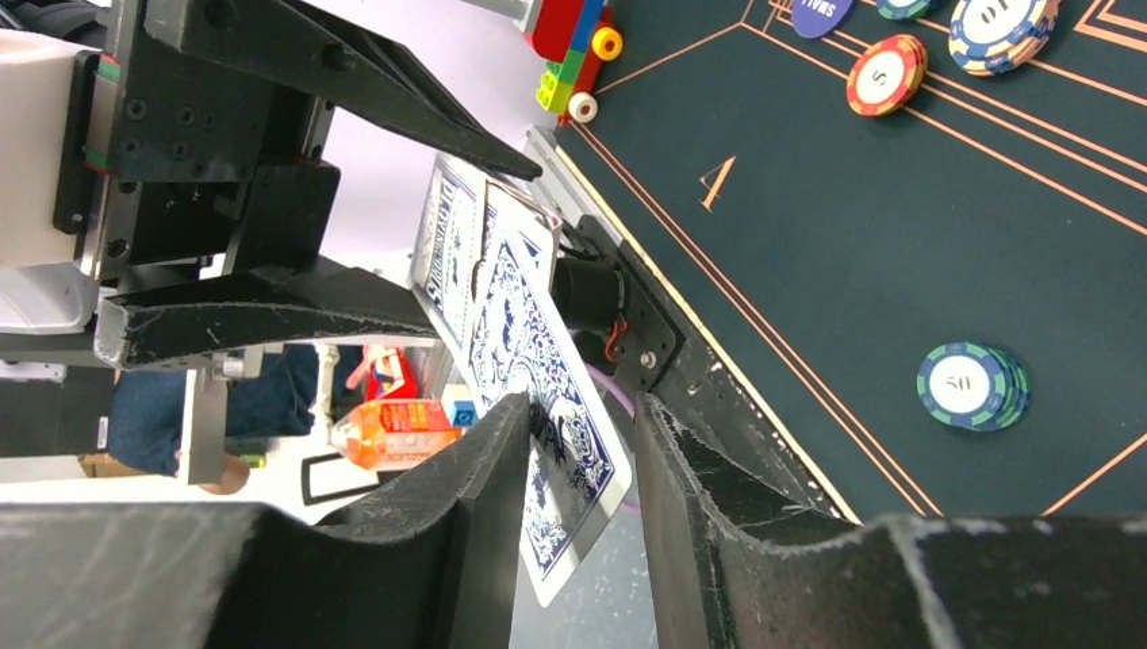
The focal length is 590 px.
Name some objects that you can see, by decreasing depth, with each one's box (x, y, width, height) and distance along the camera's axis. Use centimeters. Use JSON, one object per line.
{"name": "orange bottle", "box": [330, 399, 133, 72], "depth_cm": 79.0}
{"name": "colorful toy block", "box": [536, 72, 38, 42], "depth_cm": 58.6}
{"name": "colorful toy block", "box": [572, 53, 30, 39], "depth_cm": 58.2}
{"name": "colorful toy block", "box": [557, 50, 30, 37], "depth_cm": 57.3}

